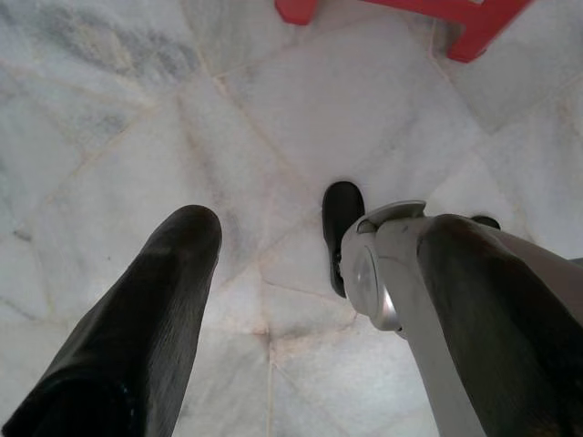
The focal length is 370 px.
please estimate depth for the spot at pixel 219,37 The distance from the camera to the spot at pixel 219,37 is 580 mm.
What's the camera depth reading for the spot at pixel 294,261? The spot at pixel 294,261 lies at roughly 622 mm from the camera.
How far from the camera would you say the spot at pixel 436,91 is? The depth of the spot at pixel 436,91 is 594 mm.
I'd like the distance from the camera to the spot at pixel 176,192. Relative to the camera, the spot at pixel 176,192 sits at a depth of 610 mm.
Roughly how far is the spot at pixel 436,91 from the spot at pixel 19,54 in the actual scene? The 3D distance between the spot at pixel 436,91 and the spot at pixel 19,54 comes to 671 mm.
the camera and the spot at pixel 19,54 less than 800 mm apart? Yes
